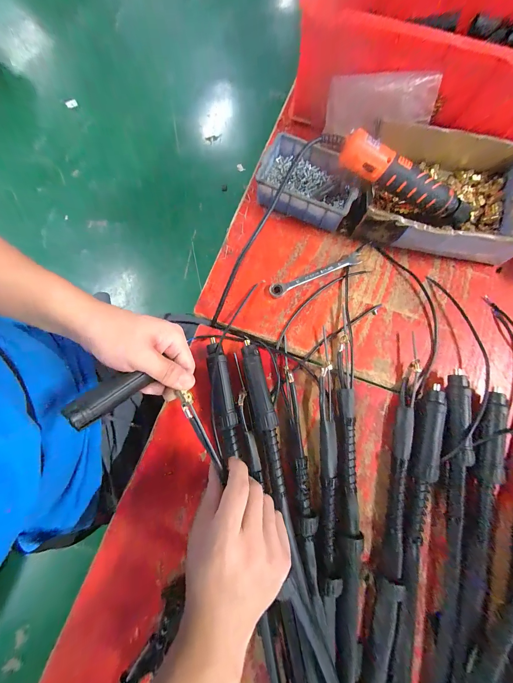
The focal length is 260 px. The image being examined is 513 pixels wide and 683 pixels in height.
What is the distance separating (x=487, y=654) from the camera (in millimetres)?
280

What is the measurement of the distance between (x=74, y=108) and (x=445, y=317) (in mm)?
2180

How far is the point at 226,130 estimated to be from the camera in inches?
71.46

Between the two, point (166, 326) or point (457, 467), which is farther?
point (457, 467)

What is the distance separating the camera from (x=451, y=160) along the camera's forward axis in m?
0.423

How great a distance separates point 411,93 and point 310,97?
14.9 centimetres

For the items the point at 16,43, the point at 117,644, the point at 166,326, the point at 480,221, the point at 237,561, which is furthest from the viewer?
the point at 16,43

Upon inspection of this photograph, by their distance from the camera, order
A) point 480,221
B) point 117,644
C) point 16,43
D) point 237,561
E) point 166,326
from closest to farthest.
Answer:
point 237,561, point 166,326, point 117,644, point 480,221, point 16,43

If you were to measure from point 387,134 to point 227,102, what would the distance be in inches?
70.80

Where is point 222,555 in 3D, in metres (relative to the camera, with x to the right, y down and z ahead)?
(-0.029, 0.181, 0.216)

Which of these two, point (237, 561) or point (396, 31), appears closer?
point (237, 561)

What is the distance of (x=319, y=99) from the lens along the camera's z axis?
0.406m

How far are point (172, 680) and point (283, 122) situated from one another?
735 millimetres

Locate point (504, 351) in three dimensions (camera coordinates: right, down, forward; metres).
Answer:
(0.371, 0.016, 0.382)

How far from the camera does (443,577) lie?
0.310 m

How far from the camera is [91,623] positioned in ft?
1.044

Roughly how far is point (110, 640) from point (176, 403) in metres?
0.286

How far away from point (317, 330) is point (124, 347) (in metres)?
0.256

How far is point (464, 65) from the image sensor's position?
33.7 centimetres

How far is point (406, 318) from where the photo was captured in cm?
38.7

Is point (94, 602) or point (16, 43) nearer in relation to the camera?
point (94, 602)

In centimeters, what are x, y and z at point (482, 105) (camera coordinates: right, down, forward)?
(32.9, -34.4, 37.2)

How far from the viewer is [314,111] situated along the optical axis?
42.3 cm
